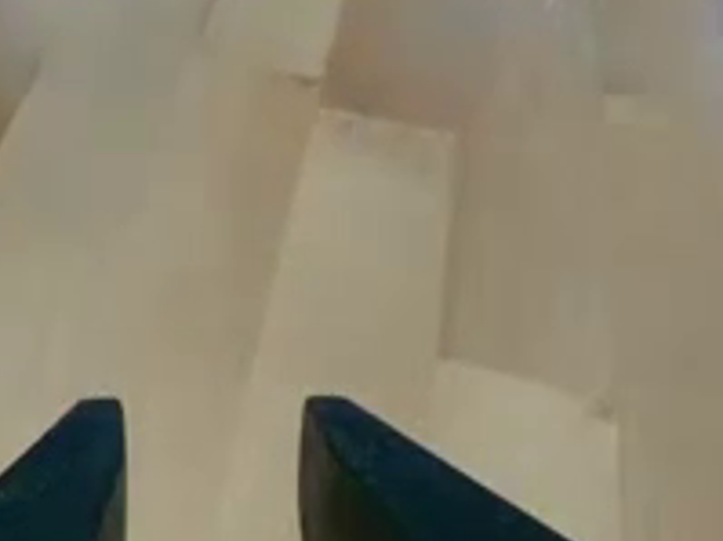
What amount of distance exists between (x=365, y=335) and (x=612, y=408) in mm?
66

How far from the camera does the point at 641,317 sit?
357 millimetres

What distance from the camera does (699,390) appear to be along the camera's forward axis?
34.2 cm

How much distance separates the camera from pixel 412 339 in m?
0.334

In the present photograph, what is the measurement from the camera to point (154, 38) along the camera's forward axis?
0.410 meters

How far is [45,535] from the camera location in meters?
0.074

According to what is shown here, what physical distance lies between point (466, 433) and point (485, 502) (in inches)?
9.05

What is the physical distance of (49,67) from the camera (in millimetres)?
390

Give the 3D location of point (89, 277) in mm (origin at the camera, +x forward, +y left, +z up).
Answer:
(326, 77, -2)

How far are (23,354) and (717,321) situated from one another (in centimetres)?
19.6

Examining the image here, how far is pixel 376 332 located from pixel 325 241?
0.118ft

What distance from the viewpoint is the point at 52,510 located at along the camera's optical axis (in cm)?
7.8

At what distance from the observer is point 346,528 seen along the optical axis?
9.2cm

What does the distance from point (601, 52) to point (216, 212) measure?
6.75 inches

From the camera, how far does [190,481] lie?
287 millimetres

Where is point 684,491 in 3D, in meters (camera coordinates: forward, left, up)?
(0.316, -0.077, -0.055)

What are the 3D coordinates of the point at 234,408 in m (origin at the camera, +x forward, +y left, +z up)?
(0.305, 0.034, -0.036)

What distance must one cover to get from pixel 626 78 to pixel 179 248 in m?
0.186
